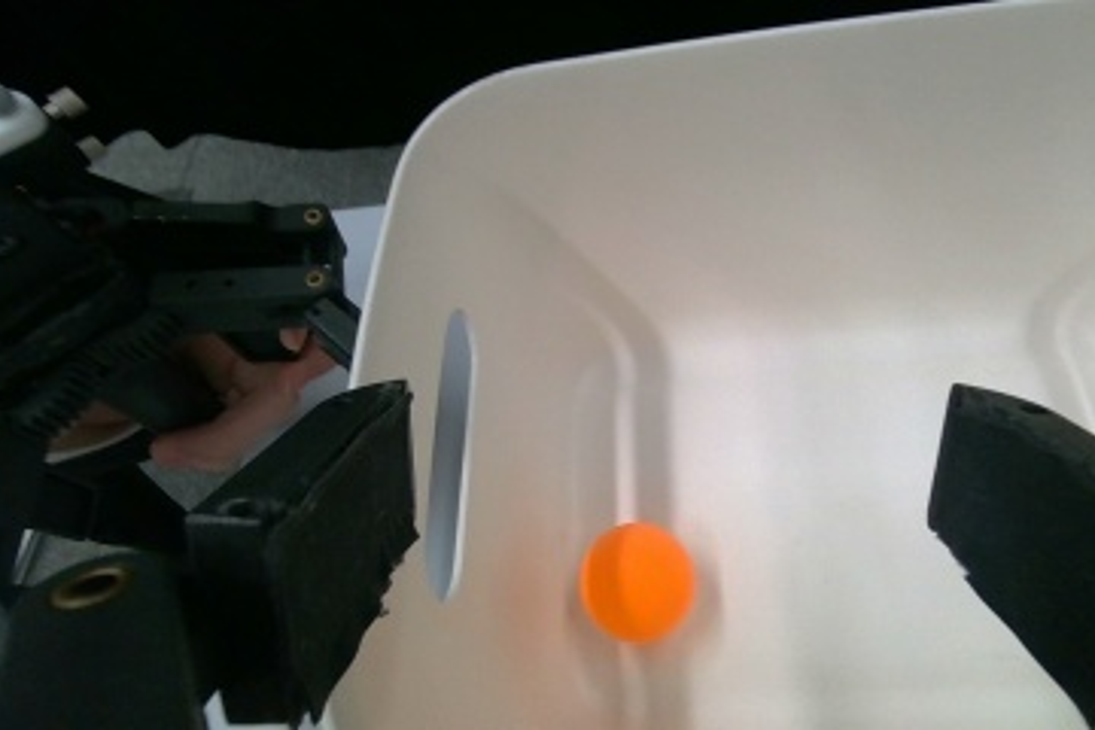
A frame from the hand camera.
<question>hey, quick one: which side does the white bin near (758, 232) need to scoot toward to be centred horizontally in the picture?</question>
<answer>Left.</answer>
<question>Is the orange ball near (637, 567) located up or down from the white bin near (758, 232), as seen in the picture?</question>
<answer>Down.</answer>
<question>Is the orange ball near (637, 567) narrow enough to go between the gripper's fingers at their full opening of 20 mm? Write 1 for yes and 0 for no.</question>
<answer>0</answer>
